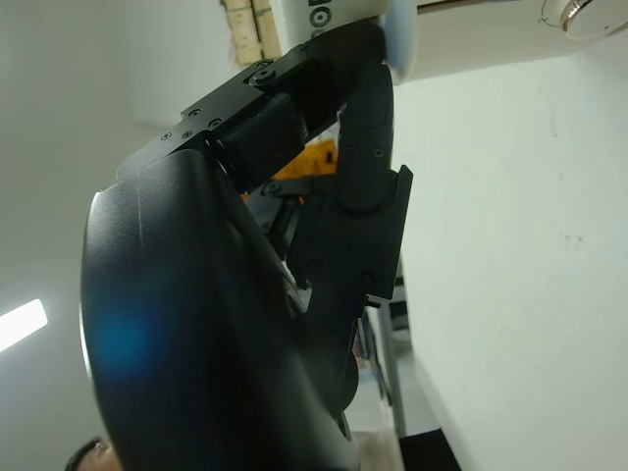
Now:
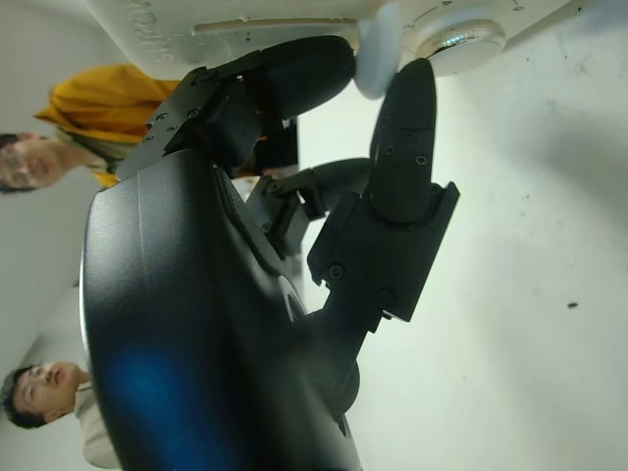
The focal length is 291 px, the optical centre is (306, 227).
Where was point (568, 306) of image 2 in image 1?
out of view
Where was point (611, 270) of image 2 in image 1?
out of view
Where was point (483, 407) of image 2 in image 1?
out of view
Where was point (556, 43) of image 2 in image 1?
out of view
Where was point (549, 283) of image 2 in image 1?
out of view
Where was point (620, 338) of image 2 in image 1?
out of view
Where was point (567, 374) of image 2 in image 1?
out of view
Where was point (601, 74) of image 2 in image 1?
out of view
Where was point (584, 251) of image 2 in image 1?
out of view
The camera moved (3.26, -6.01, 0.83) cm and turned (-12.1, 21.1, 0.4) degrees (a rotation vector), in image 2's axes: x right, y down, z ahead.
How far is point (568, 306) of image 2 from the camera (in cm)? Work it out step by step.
Same point in image 1: out of view, so can't triangulate
Estimated depth ~ 13.3 cm
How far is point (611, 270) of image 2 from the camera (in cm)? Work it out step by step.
Same point in image 1: out of view, so can't triangulate
Estimated depth ~ 11.4 cm
